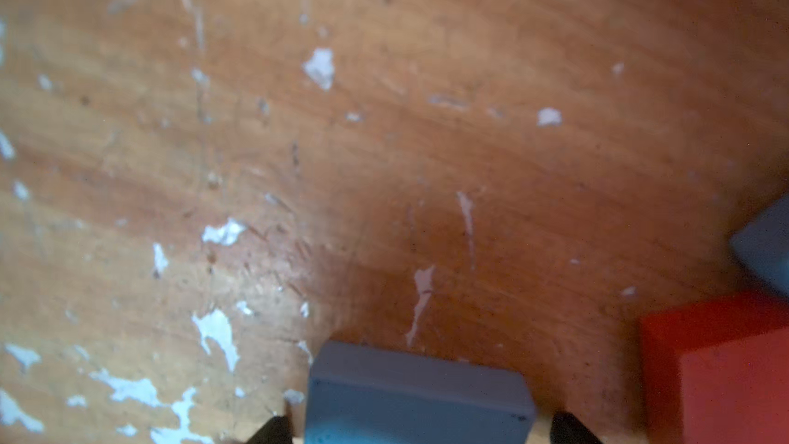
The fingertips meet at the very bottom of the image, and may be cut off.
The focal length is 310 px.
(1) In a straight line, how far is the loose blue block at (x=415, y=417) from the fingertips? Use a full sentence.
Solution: Measured from the fingertips, the loose blue block at (x=415, y=417) is 2.0 centimeters away.
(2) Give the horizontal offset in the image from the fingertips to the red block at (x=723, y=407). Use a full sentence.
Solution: Centering the tool tip on the red block at (x=723, y=407) calls for a sideways translation of 7.2 centimeters right.
